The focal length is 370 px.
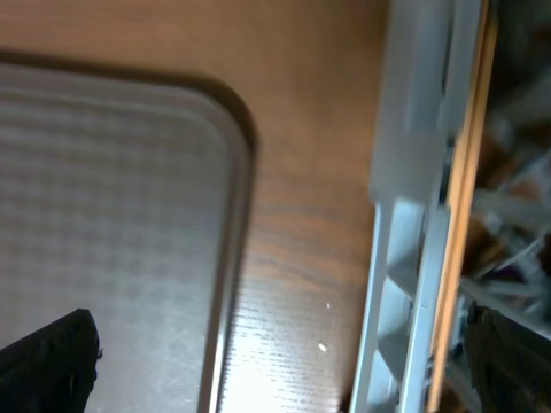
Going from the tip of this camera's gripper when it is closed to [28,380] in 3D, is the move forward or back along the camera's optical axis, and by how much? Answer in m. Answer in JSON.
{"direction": "back", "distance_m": 0.023}

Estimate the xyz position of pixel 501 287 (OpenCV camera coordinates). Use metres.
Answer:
(0.142, 0.051, 0.233)

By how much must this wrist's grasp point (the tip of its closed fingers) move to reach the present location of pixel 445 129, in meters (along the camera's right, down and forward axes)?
(0.067, -0.064, 0.049)

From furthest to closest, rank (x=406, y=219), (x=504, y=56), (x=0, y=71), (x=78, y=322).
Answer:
(x=0, y=71) → (x=504, y=56) → (x=406, y=219) → (x=78, y=322)

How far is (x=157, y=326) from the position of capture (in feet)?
0.866

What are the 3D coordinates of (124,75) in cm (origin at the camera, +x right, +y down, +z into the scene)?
(-10.3, -8.9, 25.1)

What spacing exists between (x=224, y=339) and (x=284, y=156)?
0.444 feet

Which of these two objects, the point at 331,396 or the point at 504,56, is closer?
the point at 504,56

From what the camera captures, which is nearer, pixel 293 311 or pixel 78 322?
pixel 78 322

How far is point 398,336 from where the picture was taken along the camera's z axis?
7.61 inches

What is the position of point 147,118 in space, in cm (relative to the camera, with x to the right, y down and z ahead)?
(-8.7, -5.9, 25.0)

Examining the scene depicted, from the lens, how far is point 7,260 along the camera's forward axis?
0.266 metres

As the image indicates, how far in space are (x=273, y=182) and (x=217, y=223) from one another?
47 mm

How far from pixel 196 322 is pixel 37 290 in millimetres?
119

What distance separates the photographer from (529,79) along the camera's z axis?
0.732 ft

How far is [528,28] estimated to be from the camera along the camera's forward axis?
0.223 metres

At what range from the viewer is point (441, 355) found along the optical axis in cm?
22.9

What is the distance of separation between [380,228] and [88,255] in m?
0.199

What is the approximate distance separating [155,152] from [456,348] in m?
0.237

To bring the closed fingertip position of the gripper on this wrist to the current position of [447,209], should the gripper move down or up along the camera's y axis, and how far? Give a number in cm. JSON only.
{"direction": "up", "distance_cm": 3.3}

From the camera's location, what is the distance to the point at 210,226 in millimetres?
255

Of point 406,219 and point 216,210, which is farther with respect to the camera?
point 216,210

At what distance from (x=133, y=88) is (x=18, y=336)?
0.200m

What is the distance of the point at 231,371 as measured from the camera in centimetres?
26.8

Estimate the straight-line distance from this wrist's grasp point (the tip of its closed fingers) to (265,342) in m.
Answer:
0.181

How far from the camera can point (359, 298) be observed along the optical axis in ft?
0.846

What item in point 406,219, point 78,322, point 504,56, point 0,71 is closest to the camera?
point 78,322
